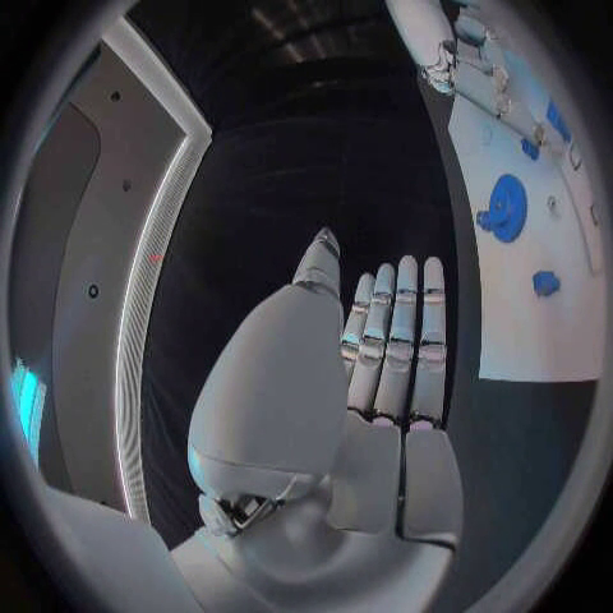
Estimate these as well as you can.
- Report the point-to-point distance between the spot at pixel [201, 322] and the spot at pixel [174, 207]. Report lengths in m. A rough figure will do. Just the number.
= 0.87
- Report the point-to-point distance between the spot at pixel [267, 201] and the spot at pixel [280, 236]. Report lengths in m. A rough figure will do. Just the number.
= 0.21
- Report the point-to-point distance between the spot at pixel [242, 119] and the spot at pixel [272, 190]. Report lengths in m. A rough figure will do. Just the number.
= 1.01
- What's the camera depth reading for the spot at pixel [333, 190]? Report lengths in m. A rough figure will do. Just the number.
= 0.65
